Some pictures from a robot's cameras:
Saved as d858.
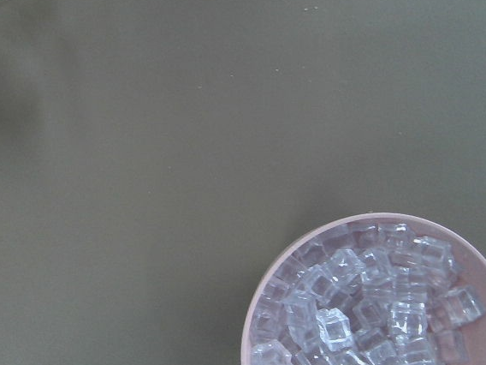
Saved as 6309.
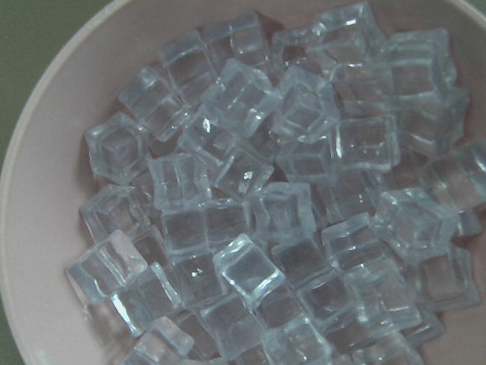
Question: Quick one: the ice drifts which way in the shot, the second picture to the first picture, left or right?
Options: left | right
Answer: right

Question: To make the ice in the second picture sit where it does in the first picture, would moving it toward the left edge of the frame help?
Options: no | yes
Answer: no

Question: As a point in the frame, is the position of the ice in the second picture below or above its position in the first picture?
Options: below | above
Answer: above

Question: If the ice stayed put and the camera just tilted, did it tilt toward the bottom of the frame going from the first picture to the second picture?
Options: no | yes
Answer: yes

